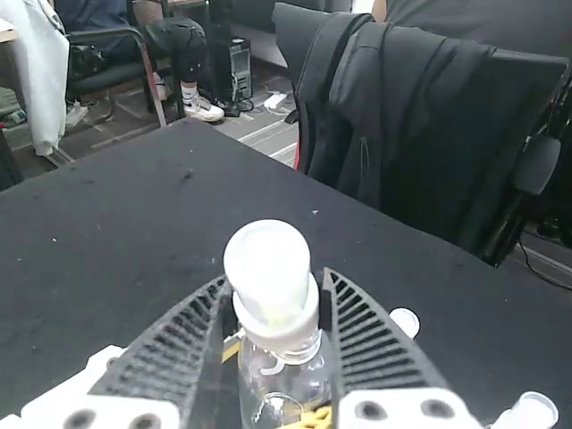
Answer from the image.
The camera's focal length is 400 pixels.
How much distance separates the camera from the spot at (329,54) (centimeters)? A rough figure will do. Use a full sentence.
The camera sees the spot at (329,54) at a depth of 63 centimeters.

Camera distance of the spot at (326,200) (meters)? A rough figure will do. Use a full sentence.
The range from the camera to the spot at (326,200) is 0.52 meters.

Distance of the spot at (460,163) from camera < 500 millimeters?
nope

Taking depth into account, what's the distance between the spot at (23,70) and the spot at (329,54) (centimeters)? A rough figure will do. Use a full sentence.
The vector from the spot at (23,70) to the spot at (329,54) has a length of 128 centimeters.

